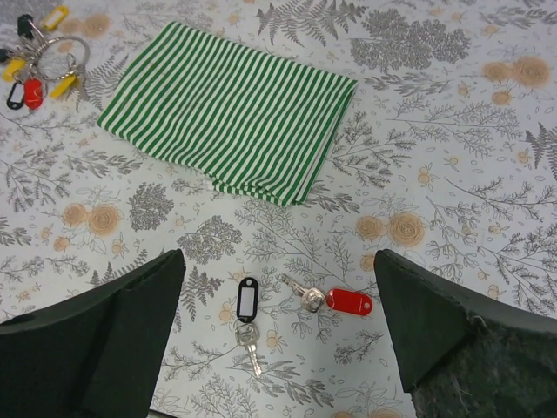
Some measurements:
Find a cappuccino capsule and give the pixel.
cappuccino capsule not visible
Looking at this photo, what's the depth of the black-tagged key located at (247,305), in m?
0.369 meters
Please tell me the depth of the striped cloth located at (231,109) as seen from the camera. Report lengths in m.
0.434 meters
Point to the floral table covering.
(452,174)
